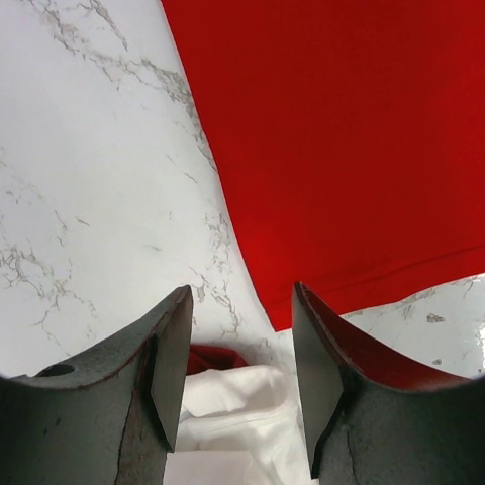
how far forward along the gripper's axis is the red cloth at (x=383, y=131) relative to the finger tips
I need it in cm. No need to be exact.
Approximately 9 cm.

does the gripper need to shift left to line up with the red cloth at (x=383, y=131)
no

